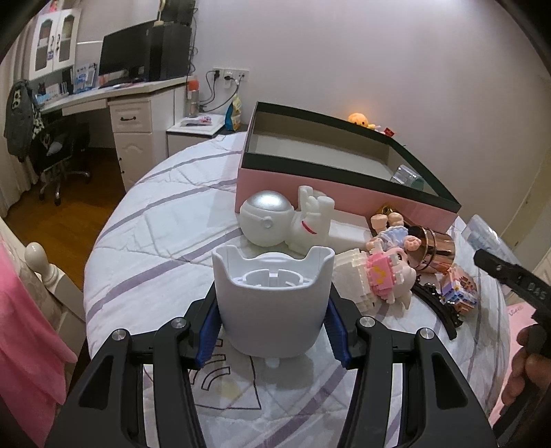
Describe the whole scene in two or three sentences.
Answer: A white table with a grey marbled pattern holds an open box and a pile of toys and small objects, with black gripper fingers around a white rounded object in the foreground. Behind it on the left are a desk with a computer monitor and a dark office chair. Part of another gripper reaches in from the right, and something pink is draped at the left edge.
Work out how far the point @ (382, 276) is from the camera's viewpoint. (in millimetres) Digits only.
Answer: 115
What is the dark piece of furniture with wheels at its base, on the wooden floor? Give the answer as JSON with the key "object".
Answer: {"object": "office chair"}
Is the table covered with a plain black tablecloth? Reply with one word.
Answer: No
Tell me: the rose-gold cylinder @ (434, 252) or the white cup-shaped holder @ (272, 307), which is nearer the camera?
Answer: white cup-shaped holder
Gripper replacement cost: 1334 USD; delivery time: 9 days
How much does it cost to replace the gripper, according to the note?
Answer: 1334 USD
